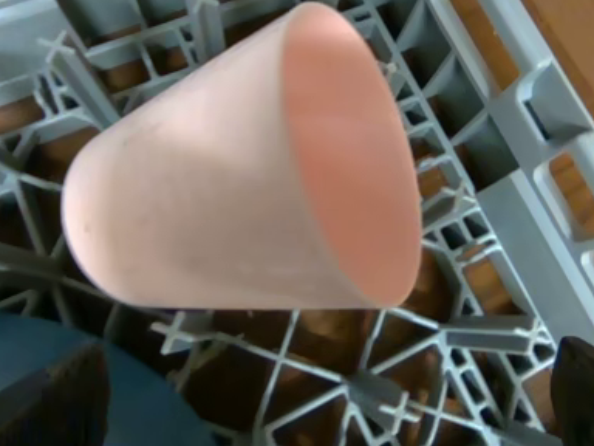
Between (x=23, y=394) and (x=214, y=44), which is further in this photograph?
(x=214, y=44)

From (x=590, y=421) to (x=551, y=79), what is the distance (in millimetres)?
143

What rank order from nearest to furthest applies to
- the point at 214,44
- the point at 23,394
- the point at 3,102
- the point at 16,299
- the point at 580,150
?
the point at 23,394 → the point at 580,150 → the point at 214,44 → the point at 16,299 → the point at 3,102

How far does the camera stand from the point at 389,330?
246 mm

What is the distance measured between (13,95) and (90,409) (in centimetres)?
21.9

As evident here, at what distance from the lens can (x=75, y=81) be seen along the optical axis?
19.4 cm

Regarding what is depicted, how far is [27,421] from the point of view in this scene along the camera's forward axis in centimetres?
7.7

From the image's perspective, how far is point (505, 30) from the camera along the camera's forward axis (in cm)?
18.6

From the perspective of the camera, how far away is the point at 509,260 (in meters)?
0.25

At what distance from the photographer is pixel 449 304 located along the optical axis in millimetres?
253

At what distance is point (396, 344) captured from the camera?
24.6 cm

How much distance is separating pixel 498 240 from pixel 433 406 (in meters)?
0.09

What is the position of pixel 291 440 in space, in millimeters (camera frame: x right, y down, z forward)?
(-2, 98, 233)

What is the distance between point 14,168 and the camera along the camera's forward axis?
238 millimetres

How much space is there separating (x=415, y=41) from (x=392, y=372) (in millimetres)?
172

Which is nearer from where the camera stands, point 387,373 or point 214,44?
point 214,44

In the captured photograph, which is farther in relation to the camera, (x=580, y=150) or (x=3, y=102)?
(x=3, y=102)

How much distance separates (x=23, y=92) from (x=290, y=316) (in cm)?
17.7

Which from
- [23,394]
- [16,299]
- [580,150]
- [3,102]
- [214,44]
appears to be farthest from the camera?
[3,102]

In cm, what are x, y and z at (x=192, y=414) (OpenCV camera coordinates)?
(-3.7, 6.9, 18.8)

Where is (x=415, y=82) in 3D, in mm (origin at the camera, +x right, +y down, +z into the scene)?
(65, -76, 266)

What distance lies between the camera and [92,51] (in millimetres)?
256

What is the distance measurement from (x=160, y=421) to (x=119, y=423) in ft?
0.05
